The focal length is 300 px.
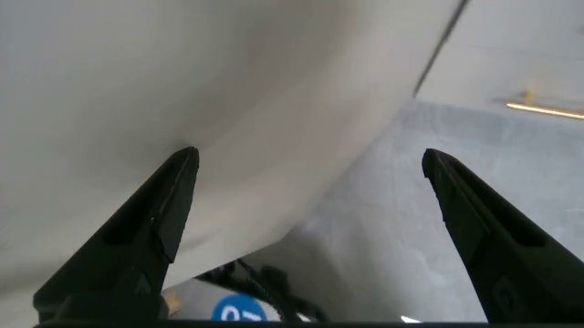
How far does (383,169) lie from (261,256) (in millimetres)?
369

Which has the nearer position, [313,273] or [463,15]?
[463,15]

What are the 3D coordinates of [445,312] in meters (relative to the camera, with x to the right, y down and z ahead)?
(0.335, 0.322, 0.642)

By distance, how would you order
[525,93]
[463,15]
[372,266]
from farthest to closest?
[372,266], [525,93], [463,15]

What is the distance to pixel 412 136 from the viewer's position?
2.320ft

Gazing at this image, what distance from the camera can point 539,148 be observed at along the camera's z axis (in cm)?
65.0

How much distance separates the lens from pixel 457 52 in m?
0.45

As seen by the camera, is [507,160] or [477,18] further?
[507,160]

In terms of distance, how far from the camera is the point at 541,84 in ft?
1.56

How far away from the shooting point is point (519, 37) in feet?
1.27

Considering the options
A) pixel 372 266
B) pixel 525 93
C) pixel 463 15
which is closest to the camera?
pixel 463 15

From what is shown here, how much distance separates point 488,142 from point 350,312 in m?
0.50

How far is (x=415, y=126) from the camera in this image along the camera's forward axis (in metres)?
0.71

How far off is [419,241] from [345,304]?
22.2 cm

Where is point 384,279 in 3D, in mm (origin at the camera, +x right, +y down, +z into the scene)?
(213, 262, 677)

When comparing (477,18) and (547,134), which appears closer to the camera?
(477,18)

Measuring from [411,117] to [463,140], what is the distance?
124mm

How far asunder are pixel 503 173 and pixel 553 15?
0.41 metres

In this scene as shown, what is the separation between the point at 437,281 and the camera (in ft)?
2.15

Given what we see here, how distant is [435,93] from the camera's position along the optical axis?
1.964 feet

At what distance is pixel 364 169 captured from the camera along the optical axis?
2.363ft

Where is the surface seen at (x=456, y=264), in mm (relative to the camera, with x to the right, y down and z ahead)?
(363, 221, 651)

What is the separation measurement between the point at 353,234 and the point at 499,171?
352mm
